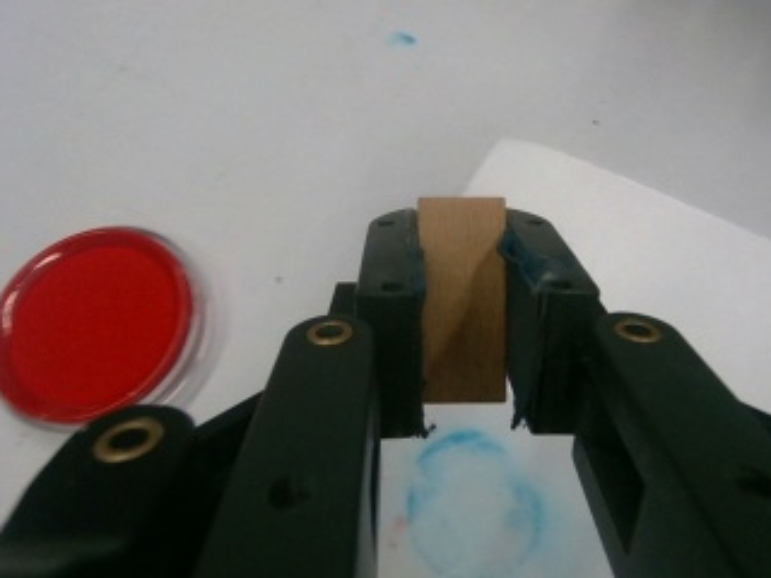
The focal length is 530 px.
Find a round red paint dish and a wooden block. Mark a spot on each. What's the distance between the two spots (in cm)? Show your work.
Round red paint dish: pixel (92, 335), depth: about 19.2 cm
Wooden block: pixel (461, 222), depth: about 10.2 cm
Gap across the image: about 13.4 cm
Depth gap = 19.2 - 10.2 = 9.0 cm
Total distance = sqrt(gap across the image^2 + depth gap^2) = sqrt(13.4^2 + 9.0^2) = 16.1 cm
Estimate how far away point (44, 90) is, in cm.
25.0
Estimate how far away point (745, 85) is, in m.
0.233
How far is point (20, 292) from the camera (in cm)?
19.8
